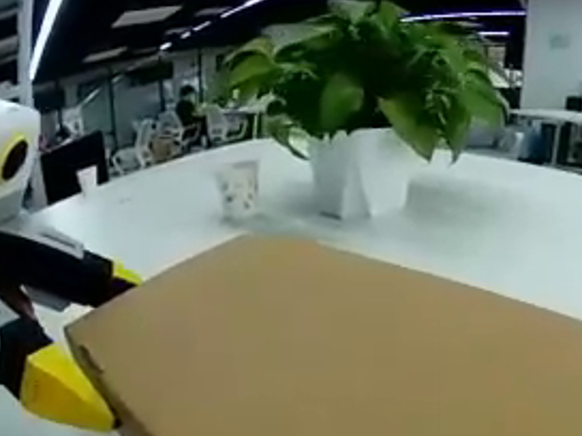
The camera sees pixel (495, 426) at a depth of 4.2 in.
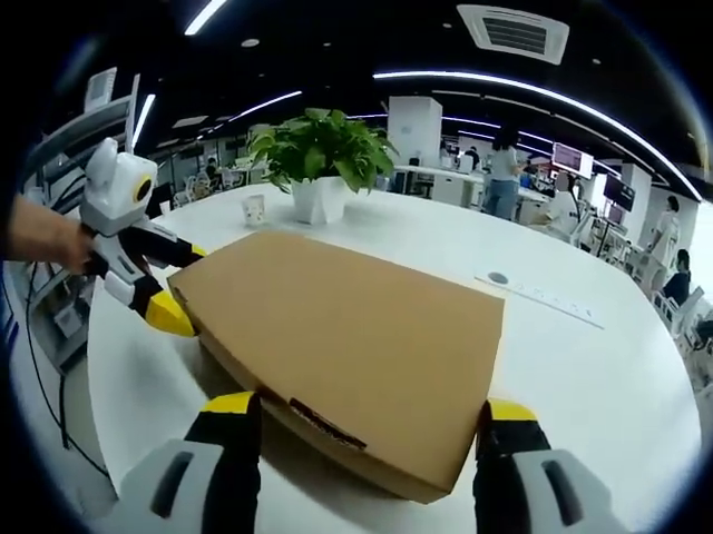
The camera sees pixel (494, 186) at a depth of 80.5 in.
